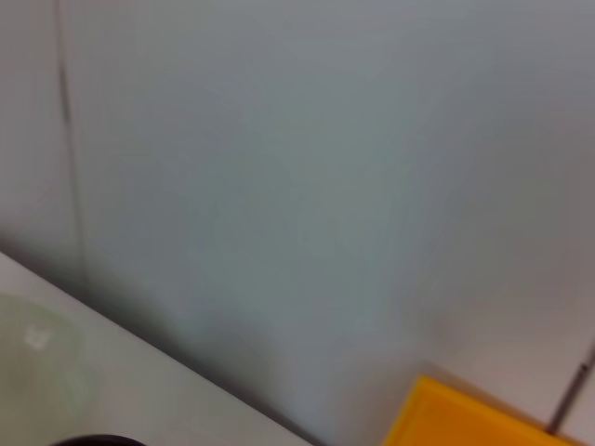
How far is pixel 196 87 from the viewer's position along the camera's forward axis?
0.359m

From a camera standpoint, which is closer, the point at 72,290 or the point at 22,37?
the point at 22,37

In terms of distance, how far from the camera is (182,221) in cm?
41.7

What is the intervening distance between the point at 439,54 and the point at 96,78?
25.8 centimetres

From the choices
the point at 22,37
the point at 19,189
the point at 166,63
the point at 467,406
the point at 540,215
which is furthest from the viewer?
the point at 19,189

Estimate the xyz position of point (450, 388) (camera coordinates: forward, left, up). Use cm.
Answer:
(33.5, -8.6, -9.7)

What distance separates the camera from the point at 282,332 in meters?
0.400

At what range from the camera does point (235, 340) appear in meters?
0.433

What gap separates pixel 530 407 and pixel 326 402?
0.475 ft

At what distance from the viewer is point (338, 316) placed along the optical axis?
0.363 meters

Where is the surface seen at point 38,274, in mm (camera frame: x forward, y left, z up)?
(568, 265, -50)

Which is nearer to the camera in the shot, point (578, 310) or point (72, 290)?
point (578, 310)

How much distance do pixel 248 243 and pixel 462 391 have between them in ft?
0.540

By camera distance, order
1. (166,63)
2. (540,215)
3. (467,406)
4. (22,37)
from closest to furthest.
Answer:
(540,215)
(467,406)
(166,63)
(22,37)

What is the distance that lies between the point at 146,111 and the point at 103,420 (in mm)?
220

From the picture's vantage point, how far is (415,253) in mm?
311

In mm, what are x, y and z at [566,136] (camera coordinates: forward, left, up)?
(245, -113, 38)

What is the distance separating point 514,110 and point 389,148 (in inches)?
2.58

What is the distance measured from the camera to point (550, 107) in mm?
245

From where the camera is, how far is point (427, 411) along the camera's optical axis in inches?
13.10

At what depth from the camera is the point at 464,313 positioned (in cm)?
31.0

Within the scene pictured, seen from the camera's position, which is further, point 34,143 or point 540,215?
point 34,143

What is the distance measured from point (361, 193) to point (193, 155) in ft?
0.428
